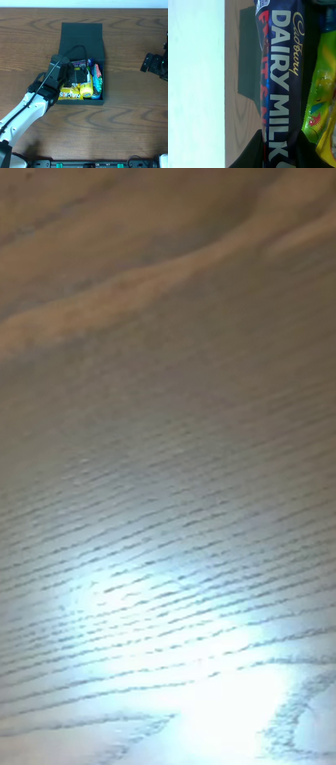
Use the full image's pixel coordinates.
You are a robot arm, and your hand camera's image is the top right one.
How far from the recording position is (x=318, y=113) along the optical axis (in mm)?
159

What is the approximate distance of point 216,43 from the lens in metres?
0.449

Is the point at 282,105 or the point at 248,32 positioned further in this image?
the point at 248,32

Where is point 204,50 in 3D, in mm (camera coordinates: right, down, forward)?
(-125, -92, 439)

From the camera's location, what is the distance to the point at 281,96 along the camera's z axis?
7.1cm

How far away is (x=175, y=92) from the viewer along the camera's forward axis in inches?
16.94

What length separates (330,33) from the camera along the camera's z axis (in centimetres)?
14.6

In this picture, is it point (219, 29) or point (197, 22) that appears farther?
point (219, 29)

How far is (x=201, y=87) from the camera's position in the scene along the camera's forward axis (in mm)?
455

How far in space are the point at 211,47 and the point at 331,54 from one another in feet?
1.184

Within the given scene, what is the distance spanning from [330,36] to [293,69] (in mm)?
107

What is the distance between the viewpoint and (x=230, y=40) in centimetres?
42.8

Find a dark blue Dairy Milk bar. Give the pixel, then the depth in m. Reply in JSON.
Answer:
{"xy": [281, 79], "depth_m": 0.071}

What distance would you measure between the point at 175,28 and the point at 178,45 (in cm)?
4.0

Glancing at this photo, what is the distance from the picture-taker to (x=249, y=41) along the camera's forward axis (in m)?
0.346

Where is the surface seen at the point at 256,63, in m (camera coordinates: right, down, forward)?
(0.011, -0.044, 0.329)

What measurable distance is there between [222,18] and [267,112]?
42.7 centimetres

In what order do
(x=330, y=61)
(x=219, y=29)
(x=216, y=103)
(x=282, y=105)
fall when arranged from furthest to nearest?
(x=216, y=103) → (x=219, y=29) → (x=330, y=61) → (x=282, y=105)
